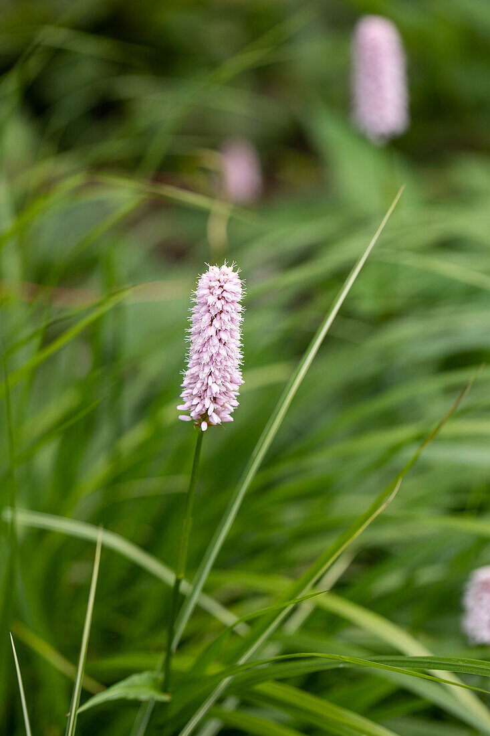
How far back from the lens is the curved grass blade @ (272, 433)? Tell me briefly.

Roughly 15.4 in from the viewpoint.

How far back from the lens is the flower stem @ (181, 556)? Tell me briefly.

Roughly 13.9 in from the viewpoint.

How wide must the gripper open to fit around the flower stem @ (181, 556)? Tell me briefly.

0.1 in

